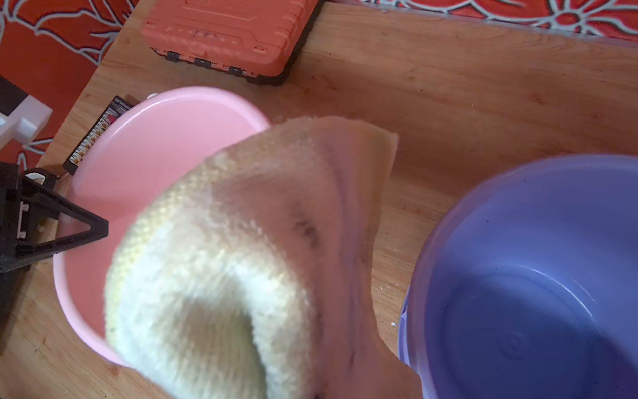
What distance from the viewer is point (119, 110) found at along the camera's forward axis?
55.1 cm

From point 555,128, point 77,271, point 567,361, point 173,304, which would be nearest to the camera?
point 173,304

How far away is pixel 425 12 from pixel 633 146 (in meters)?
0.297

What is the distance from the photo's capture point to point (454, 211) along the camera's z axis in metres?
0.228

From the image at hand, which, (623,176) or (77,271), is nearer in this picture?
(623,176)

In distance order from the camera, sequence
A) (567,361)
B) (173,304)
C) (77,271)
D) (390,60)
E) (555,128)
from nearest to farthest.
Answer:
1. (173,304)
2. (77,271)
3. (567,361)
4. (555,128)
5. (390,60)

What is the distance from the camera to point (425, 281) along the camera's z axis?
0.706 feet

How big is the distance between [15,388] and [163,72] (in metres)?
0.507

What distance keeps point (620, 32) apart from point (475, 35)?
0.159 meters

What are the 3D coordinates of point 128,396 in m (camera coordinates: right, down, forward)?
(-0.242, 0.233, 0.405)

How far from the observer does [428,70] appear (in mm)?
480

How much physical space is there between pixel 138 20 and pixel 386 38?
484 millimetres

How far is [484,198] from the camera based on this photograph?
8.96 inches

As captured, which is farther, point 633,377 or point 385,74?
point 385,74

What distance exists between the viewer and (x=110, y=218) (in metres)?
0.308

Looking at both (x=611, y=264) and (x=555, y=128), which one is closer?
(x=611, y=264)

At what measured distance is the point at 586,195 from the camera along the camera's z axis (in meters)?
0.242

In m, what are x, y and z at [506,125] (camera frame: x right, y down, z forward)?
(0.222, -0.082, 0.432)

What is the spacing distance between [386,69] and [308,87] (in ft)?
0.370

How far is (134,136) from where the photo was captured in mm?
311

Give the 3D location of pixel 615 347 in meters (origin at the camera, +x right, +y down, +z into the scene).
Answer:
(0.261, 0.122, 0.322)

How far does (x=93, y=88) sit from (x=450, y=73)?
618 mm

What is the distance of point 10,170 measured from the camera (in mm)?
237
